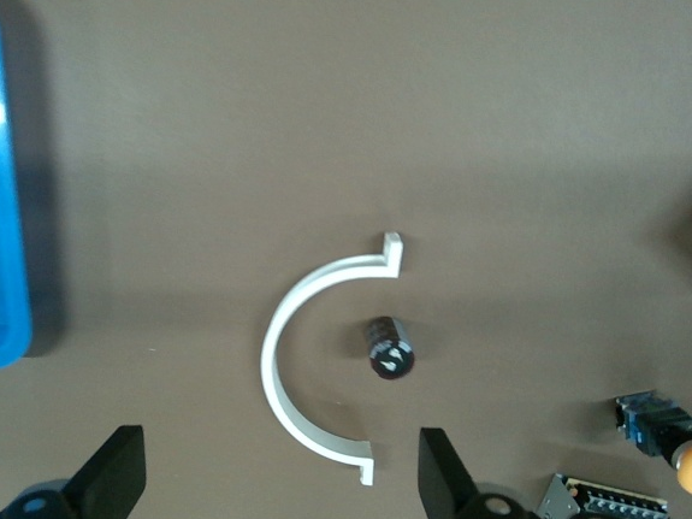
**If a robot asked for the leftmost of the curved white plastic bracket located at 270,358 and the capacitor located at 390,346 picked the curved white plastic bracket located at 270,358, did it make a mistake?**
No

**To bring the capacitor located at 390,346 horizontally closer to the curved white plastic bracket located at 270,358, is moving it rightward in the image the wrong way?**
Yes

